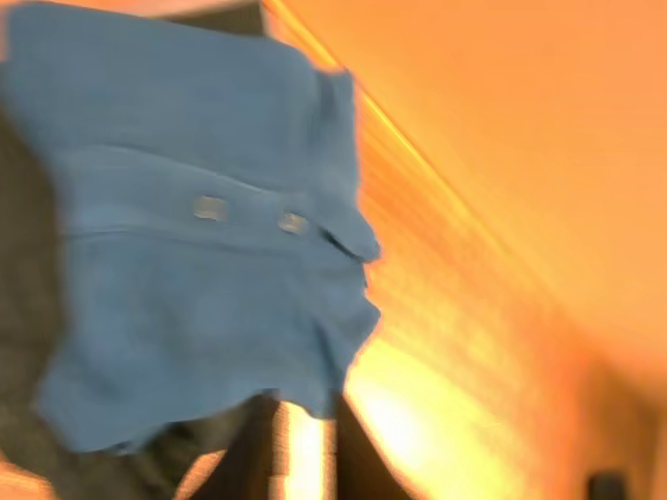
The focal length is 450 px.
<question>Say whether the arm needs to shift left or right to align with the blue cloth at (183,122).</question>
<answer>Going by the photo, left.</answer>
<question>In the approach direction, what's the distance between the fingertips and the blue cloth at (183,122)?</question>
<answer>Around 178 mm to go.</answer>
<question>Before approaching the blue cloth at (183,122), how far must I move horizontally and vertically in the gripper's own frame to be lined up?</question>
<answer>Move 66 mm left and 27 mm up.</answer>
